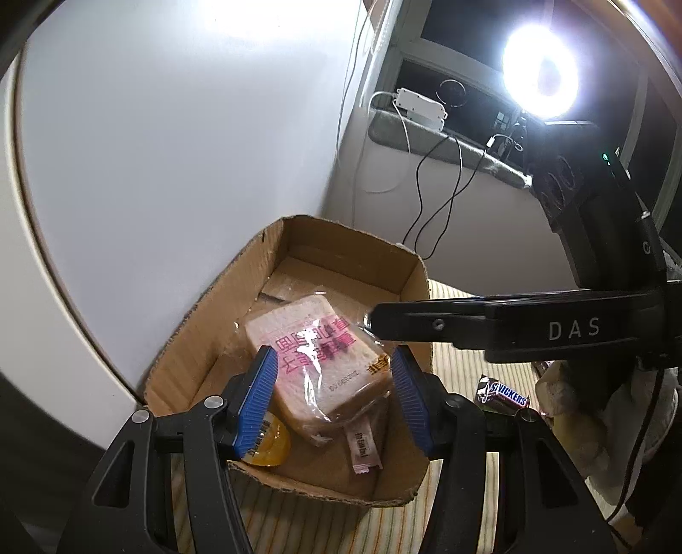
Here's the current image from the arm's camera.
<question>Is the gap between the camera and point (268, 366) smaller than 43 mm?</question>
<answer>No.</answer>
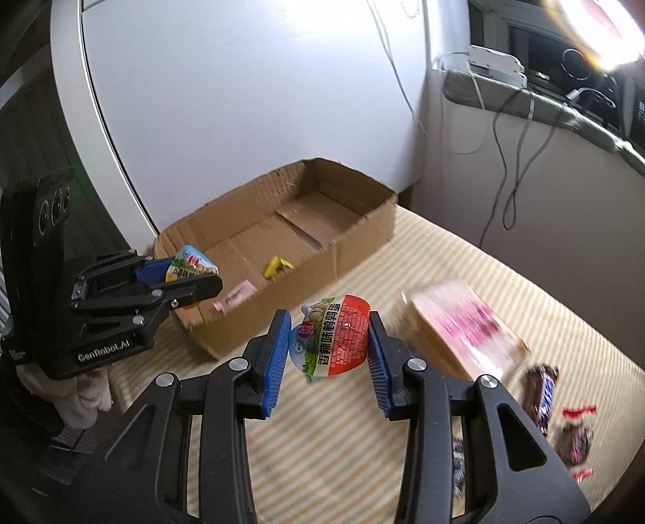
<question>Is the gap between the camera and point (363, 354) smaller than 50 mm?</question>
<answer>No.</answer>
